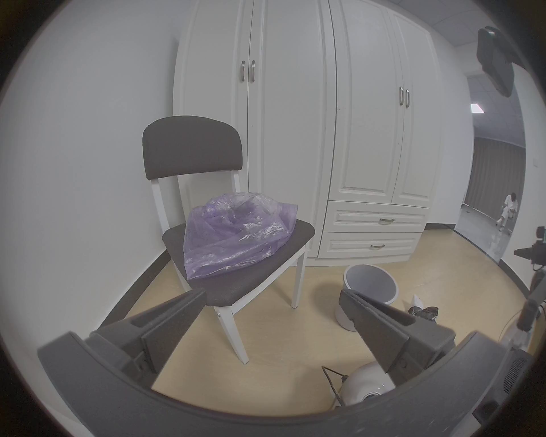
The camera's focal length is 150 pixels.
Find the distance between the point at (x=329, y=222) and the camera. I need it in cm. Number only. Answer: 77.1
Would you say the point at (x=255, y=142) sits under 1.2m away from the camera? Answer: yes
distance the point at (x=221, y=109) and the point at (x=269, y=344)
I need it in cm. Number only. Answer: 102.9
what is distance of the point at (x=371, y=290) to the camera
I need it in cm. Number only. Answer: 56.3
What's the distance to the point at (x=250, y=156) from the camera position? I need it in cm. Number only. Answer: 65.0
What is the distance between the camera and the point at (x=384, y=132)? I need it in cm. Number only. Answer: 55.7
